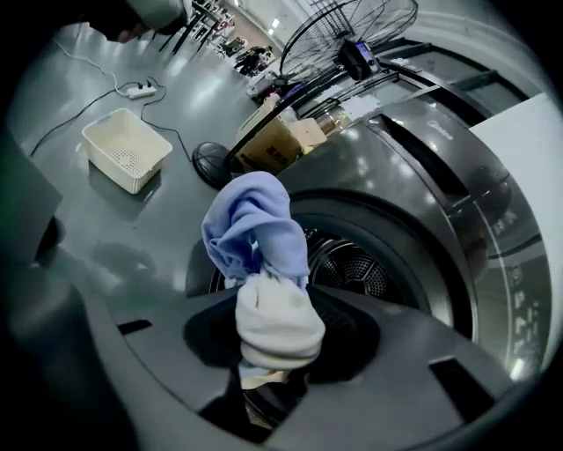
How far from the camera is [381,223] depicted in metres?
0.135

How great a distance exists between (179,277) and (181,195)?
39.6 cm

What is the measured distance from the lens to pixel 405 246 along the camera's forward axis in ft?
0.363

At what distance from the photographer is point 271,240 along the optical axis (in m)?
0.095

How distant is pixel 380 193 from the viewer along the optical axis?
0.131 m

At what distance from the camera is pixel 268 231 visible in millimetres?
96

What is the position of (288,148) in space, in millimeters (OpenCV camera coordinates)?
(36, -618, 1040)

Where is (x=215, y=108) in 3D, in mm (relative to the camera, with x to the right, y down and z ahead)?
(-732, -1216, 1083)

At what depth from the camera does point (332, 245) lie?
2.009 feet

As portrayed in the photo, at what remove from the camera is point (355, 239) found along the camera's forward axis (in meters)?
0.155

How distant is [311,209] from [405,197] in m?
0.127

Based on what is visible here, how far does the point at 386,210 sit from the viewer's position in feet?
0.428

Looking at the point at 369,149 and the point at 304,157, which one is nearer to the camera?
the point at 369,149

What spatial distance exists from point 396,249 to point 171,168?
904mm

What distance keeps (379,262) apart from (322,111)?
2629mm

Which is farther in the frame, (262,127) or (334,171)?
(262,127)

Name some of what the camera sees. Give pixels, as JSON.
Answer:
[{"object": "white cloth", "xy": [276, 321]}]
